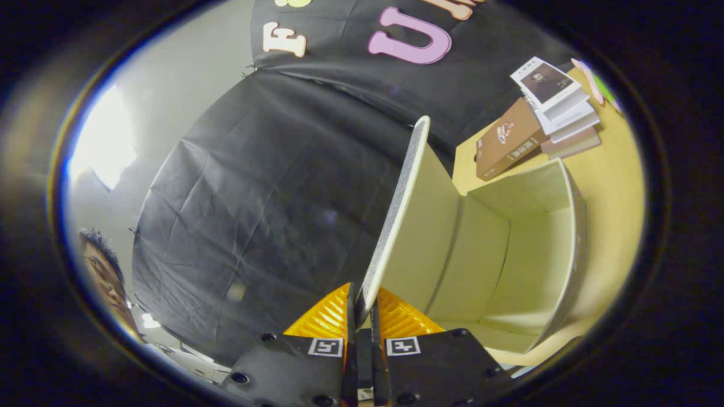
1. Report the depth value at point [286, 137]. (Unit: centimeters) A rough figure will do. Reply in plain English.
In this image, the depth of point [286, 137] is roughly 80 cm.
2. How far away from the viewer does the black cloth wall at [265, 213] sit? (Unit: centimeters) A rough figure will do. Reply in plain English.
The black cloth wall at [265, 213] lies at roughly 69 cm from the camera.
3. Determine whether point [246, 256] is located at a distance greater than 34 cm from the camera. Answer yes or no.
Yes.
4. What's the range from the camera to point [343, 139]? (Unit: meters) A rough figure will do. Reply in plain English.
Point [343, 139] lies at roughly 0.85 m from the camera.
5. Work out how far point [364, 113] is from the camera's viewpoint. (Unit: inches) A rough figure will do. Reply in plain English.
In this image, the depth of point [364, 113] is roughly 35 in.
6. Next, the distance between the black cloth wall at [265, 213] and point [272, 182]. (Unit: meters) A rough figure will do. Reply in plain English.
The actual distance between the black cloth wall at [265, 213] and point [272, 182] is close to 0.14 m.
